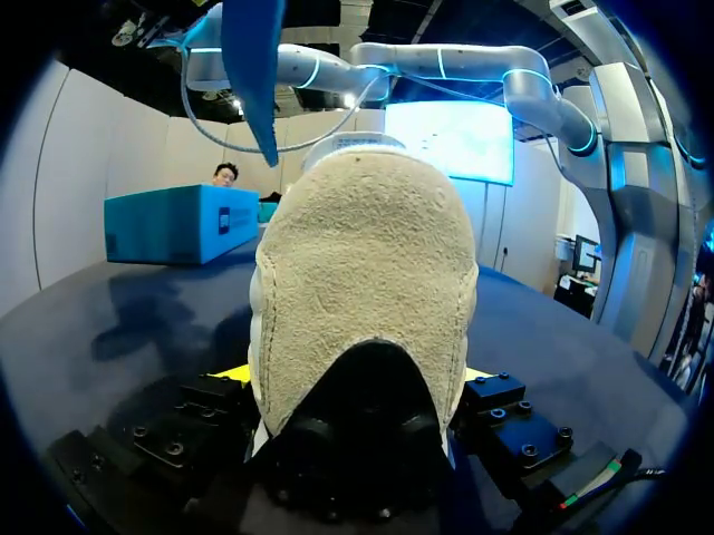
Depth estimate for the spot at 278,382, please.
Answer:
6.4 centimeters.
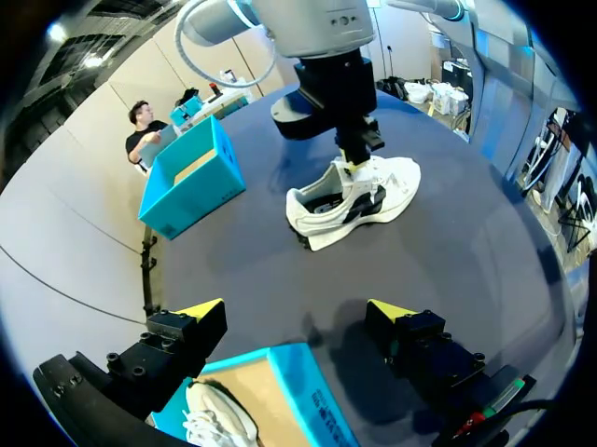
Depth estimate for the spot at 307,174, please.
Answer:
48.3 centimeters.
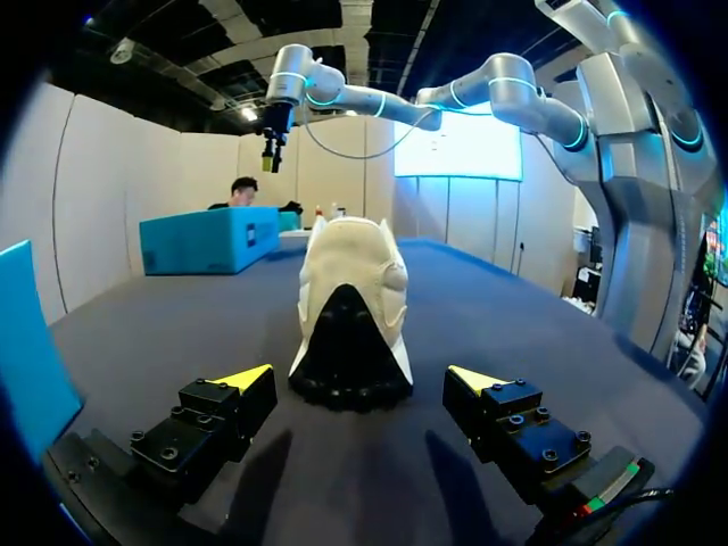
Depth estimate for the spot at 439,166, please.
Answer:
164.7 centimeters.
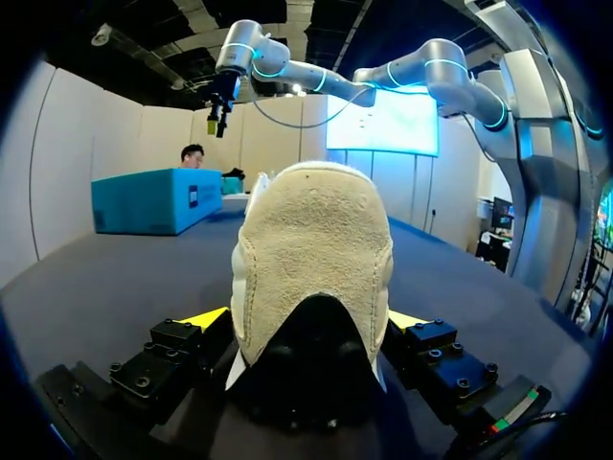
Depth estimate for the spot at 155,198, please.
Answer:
33.2 centimeters.
